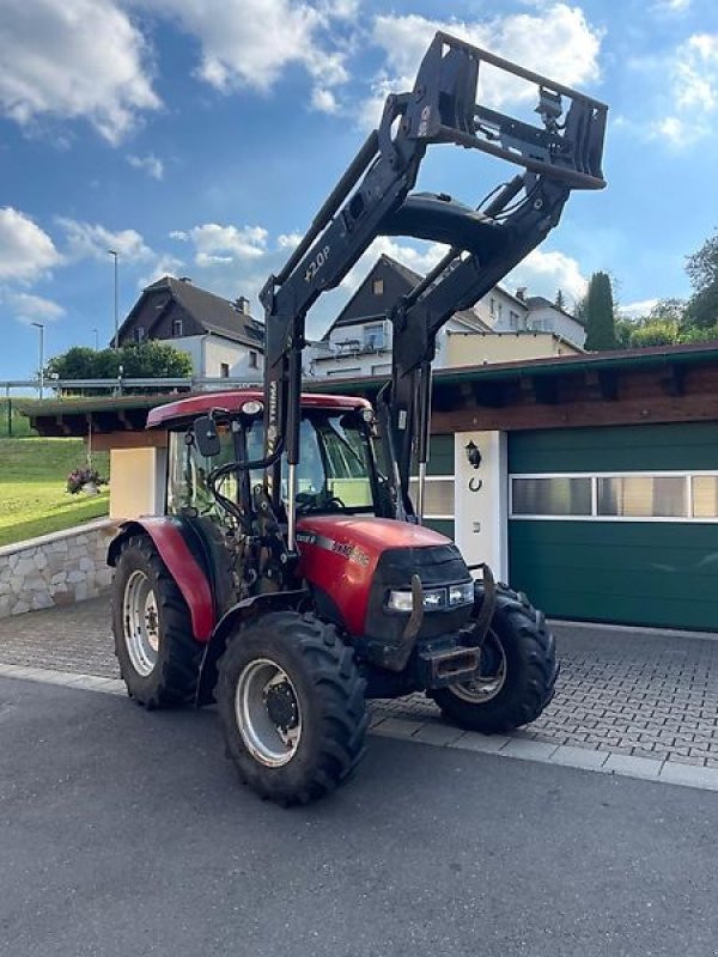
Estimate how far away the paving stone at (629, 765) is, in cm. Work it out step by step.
Edge pixels: (605, 762), (659, 771)
Physical size ~ 32.8 cm
Size in the image = sqrt((659 - 605)**2 + (771 - 762)**2) = 55 px
Focal length ~ 740 px
Depth = focal length * physical size / size in the image = 740 * 32.8 / 55 = 441.3 cm
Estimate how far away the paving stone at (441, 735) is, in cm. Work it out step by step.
Edge pixels: (413, 733), (462, 737)
Physical size ~ 33.3 cm
Size in the image = sqrt((462 - 413)**2 + (737 - 733)**2) = 49 px
Depth = focal length * physical size / size in the image = 740 * 33.3 / 49 = 502.9 cm
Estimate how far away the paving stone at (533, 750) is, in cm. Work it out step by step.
Edge pixels: (502, 746), (554, 753)
Physical size ~ 33.1 cm
Size in the image = sqrt((554 - 502)**2 + (753 - 746)**2) = 52 px
Depth = focal length * physical size / size in the image = 740 * 33.1 / 52 = 471.0 cm
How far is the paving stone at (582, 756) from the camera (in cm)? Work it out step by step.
Edge pixels: (550, 745), (607, 755)
Physical size ~ 35.7 cm
Size in the image = sqrt((607 - 550)**2 + (755 - 745)**2) = 58 px
Depth = focal length * physical size / size in the image = 740 * 35.7 / 58 = 455.5 cm
